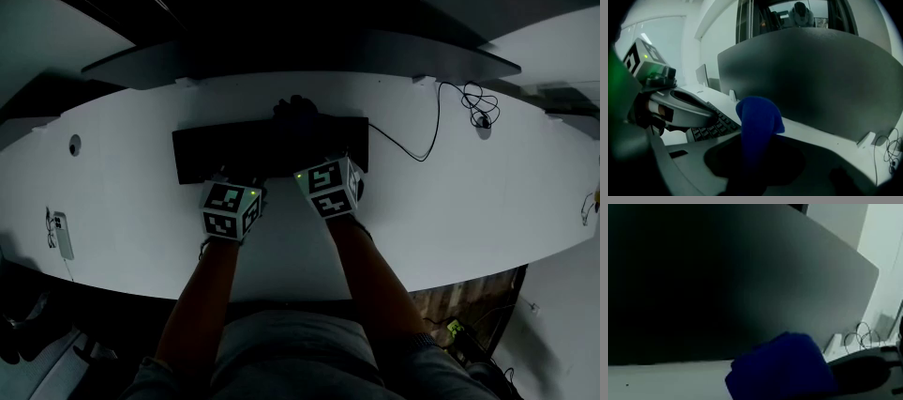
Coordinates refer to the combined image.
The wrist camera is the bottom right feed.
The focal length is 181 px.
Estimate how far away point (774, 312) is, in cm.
29.5
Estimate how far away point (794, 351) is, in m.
0.14
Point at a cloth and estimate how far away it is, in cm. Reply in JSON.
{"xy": [779, 369], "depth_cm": 14.3}
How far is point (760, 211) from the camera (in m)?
0.21
